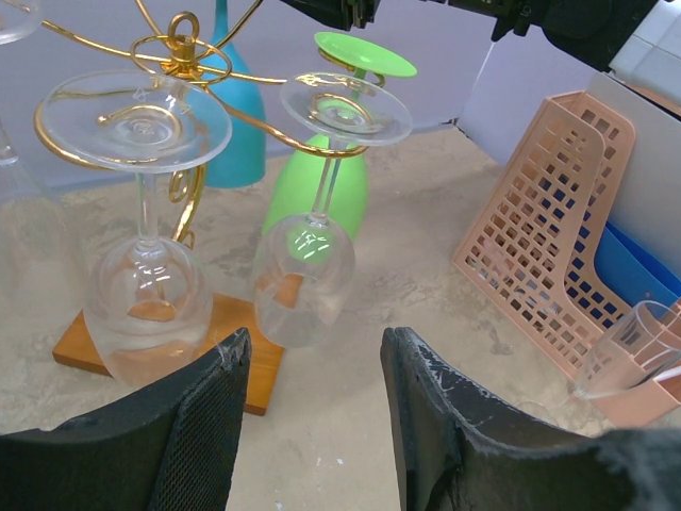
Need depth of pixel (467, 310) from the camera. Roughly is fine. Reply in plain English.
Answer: In camera coordinates, pixel (467, 310) has a depth of 63 cm.
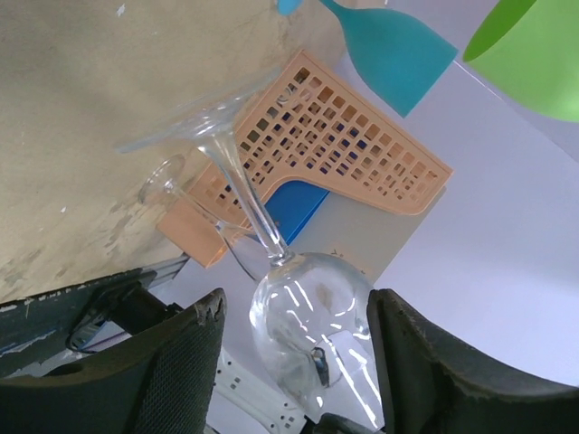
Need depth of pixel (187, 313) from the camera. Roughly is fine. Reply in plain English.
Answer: In camera coordinates, pixel (187, 313) has a depth of 11 cm.
